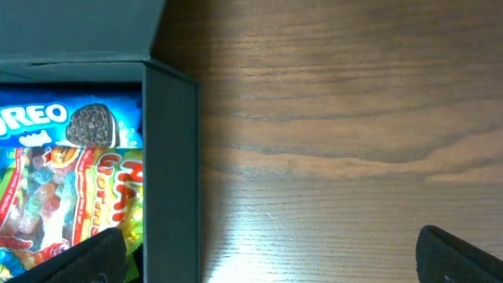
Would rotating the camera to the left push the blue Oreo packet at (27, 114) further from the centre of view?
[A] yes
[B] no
[B]
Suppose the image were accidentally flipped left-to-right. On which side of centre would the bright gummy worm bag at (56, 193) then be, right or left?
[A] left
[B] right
[B]
